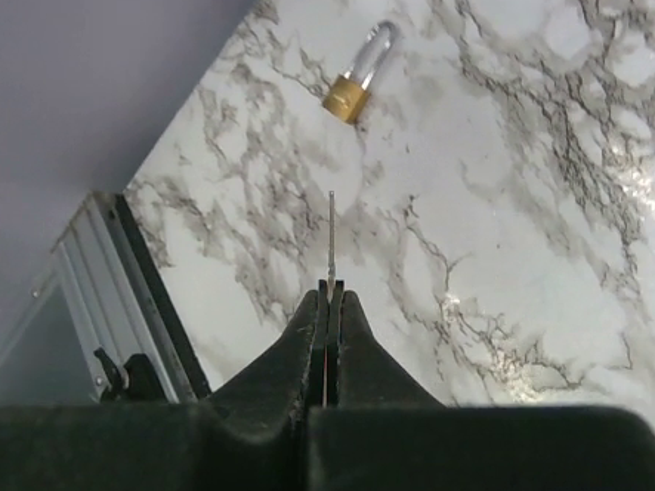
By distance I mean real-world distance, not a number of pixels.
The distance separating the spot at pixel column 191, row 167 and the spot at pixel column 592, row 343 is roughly 36.0 centimeters.
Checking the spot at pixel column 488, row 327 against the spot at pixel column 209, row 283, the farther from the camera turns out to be the spot at pixel column 209, row 283.
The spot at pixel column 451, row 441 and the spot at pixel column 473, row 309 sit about 30.8 centimeters from each other.
